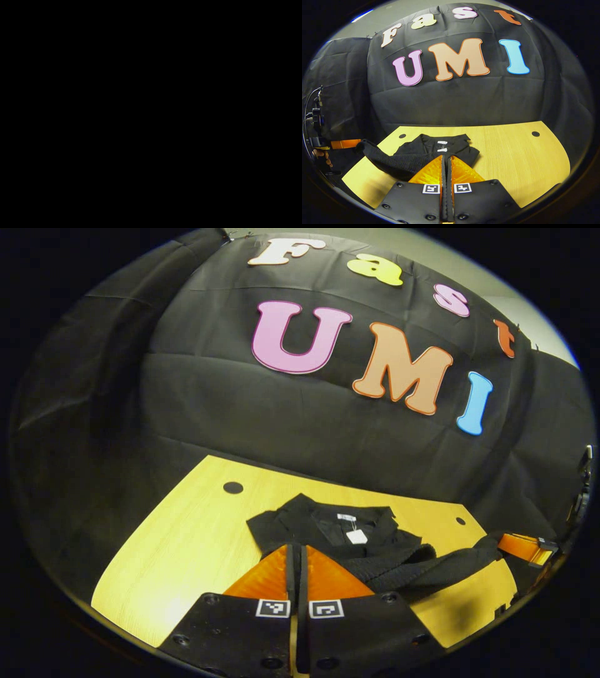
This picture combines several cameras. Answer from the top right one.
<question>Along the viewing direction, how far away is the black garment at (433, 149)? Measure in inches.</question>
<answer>18.2 in</answer>
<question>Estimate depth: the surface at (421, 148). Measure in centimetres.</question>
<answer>45.9 cm</answer>
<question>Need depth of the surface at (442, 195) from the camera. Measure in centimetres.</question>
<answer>5.4 cm</answer>
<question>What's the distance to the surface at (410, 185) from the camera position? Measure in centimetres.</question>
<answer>5.9 cm</answer>
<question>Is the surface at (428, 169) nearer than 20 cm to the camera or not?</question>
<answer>yes</answer>
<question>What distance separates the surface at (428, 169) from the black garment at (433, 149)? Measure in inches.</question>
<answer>15.5 in</answer>
